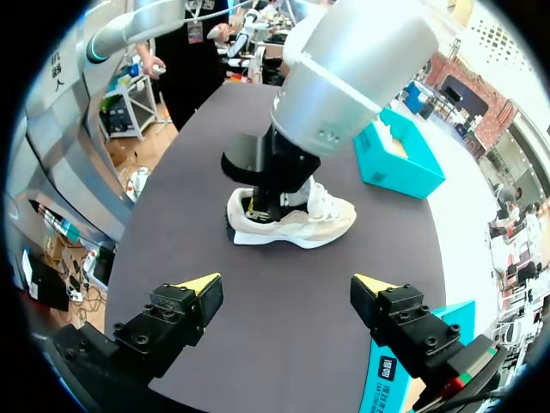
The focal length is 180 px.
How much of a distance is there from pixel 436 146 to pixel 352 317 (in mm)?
4098

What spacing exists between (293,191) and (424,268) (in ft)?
1.594

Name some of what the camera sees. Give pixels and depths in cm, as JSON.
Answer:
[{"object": "shoe", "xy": [296, 222], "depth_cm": 33.1}]

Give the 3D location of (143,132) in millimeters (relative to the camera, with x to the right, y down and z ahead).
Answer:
(-1717, -937, 1496)

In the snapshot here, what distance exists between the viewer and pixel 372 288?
86mm

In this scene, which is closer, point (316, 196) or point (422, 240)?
point (316, 196)

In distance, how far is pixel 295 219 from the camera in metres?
0.323

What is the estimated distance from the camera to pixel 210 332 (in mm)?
273

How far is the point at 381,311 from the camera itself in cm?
6.8

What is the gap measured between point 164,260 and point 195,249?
0.266 feet

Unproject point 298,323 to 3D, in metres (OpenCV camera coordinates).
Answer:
(0.022, 0.226, 0.313)

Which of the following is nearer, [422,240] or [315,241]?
[315,241]

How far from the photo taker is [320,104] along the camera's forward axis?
13.0 centimetres

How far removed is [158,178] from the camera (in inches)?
16.41

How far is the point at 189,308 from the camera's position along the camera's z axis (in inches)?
2.57

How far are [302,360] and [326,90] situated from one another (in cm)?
42.7

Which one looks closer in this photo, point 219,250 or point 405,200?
point 219,250

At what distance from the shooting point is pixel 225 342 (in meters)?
0.269
